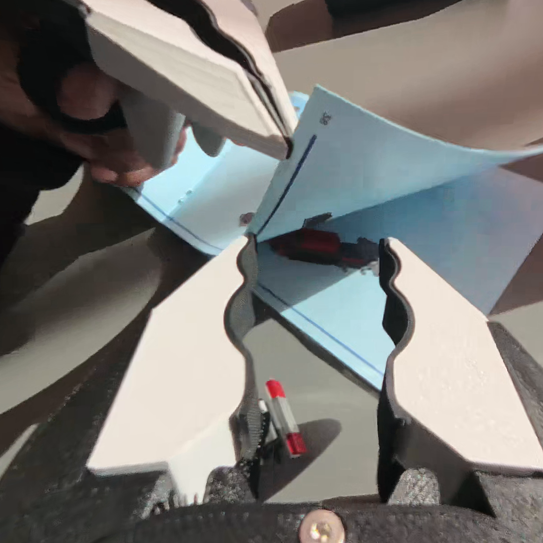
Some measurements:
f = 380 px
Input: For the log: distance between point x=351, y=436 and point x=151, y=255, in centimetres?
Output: I get 16.5 centimetres.
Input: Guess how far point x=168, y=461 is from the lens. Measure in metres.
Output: The camera is 0.065 metres from point x=168, y=461.
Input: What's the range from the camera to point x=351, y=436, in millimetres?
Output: Maybe 151 millimetres.
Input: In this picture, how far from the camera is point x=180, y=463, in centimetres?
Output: About 6.5 centimetres.
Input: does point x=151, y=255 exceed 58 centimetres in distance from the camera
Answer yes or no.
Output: no
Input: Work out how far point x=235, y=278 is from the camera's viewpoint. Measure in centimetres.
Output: Around 11.0 centimetres.
